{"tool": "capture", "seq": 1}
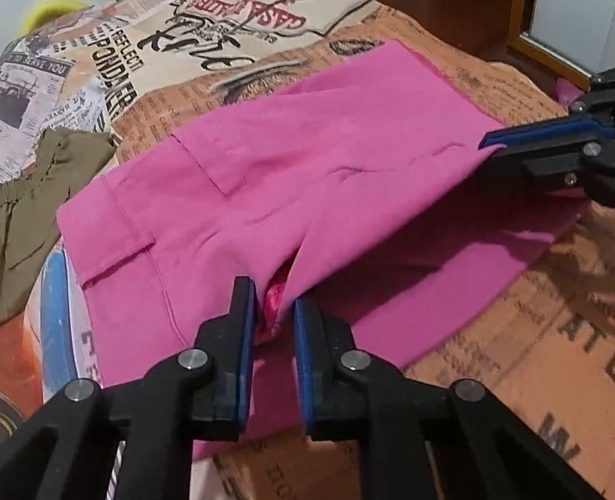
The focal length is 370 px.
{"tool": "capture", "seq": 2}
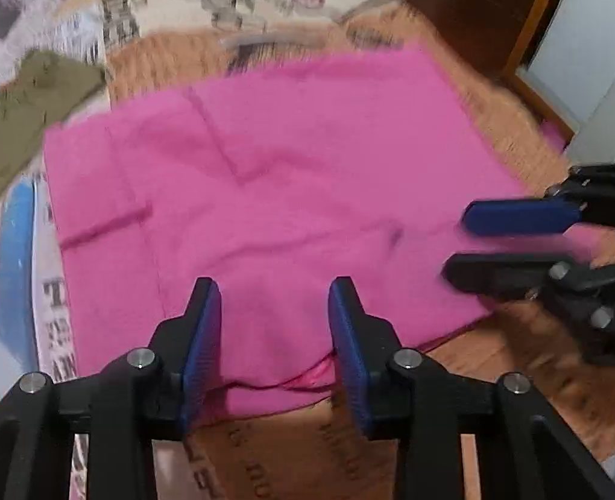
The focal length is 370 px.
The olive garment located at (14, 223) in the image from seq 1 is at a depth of 34.6 cm.
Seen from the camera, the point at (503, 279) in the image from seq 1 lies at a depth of 15.2 cm.
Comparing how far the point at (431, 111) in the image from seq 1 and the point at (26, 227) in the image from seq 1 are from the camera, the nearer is the point at (431, 111) in the image from seq 1.
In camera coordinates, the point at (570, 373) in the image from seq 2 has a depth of 13.9 cm.
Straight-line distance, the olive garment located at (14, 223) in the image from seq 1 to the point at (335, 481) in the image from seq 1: 44.4 cm.
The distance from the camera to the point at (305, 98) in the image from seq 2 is 24.3 cm.
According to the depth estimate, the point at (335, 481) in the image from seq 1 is 11.5 cm from the camera.
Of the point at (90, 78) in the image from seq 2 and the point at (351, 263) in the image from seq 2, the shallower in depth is the point at (351, 263) in the image from seq 2.
